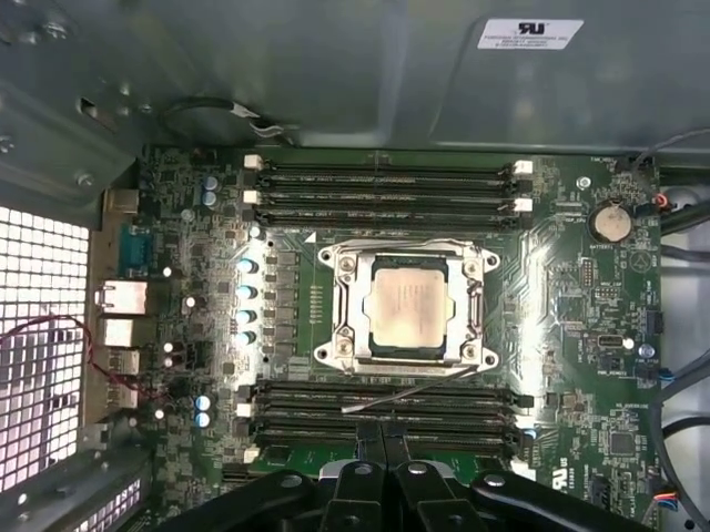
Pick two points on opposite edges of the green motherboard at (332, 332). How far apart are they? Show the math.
True size ≈ 28.4 cm
Edge pixels: (154, 333), (660, 332)
Size in pixels = √((660 - 154)² + (333 - 332)²) = 506 px
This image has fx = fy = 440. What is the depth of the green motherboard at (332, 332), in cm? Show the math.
Distance = focal length · true size / size in pixels = 440 · 28.4 / 506 = 24.7 cm
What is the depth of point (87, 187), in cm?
19.3
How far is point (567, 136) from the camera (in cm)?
23.3
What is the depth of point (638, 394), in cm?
24.3
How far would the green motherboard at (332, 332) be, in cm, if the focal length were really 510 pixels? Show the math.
Distance = focal length · true size / size in pixels = 510 · 28.4 / 506 = 28.6 cm
